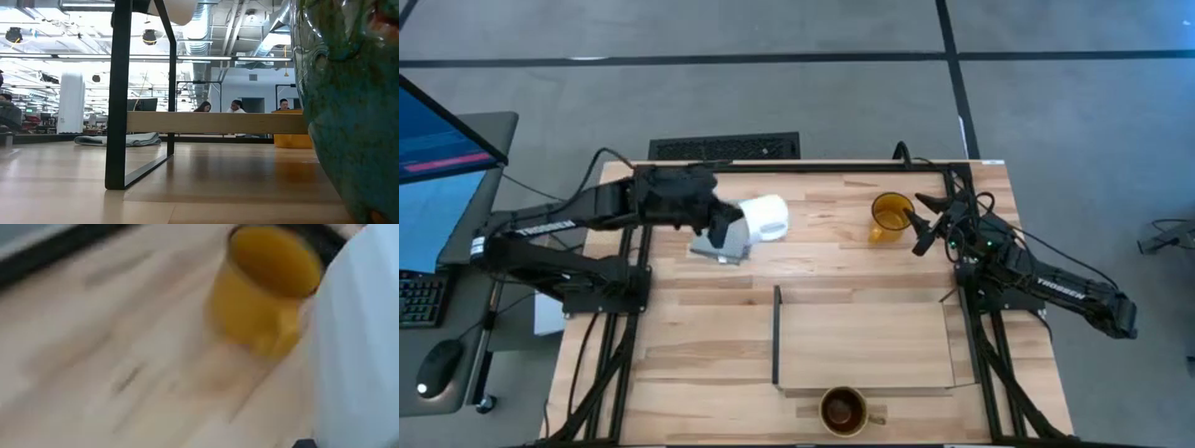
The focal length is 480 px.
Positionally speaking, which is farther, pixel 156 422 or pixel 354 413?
pixel 156 422

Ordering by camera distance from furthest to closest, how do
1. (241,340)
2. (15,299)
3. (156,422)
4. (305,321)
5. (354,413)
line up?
(305,321) > (241,340) > (15,299) > (156,422) > (354,413)

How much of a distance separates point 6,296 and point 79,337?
3.07 inches

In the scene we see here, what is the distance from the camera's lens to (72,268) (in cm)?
53.9

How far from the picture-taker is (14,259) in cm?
50.8

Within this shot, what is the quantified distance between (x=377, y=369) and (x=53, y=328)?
433mm

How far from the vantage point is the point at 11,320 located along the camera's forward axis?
0.476m

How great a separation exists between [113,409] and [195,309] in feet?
0.540

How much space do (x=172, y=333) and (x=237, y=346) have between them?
73mm

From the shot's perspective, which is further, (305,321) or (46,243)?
(305,321)

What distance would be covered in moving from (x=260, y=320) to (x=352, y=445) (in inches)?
16.45

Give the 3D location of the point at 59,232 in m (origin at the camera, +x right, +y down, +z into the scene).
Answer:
(-0.146, -0.110, 0.550)

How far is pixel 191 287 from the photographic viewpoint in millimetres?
576

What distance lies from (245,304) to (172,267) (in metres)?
0.133

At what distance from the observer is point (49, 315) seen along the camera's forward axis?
492mm

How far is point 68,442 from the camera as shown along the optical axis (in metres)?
0.413

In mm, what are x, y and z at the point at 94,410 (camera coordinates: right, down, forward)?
(-92, 68, 440)

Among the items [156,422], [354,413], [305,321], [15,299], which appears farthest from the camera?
[305,321]

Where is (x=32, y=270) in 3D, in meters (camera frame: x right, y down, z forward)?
(-0.164, -0.065, 0.518)

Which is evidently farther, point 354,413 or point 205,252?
point 205,252

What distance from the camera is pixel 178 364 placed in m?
0.499

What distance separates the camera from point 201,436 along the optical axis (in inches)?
17.79

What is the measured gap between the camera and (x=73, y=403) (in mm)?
439
